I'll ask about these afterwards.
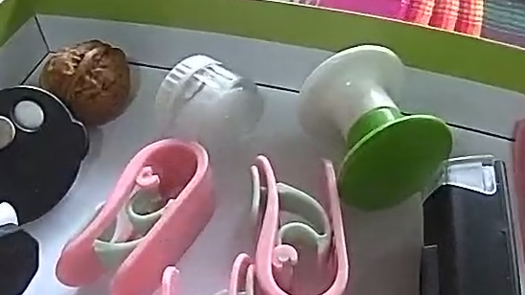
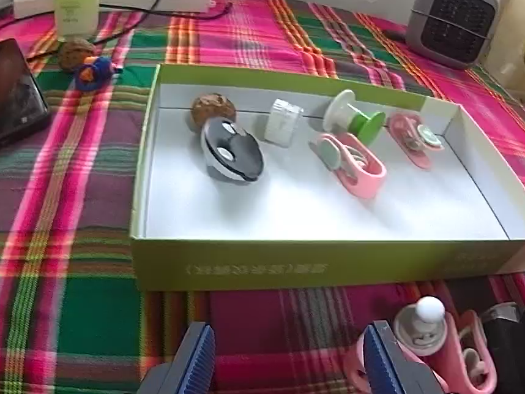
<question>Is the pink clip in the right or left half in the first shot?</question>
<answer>Left</answer>
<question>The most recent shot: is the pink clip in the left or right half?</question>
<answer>Right</answer>
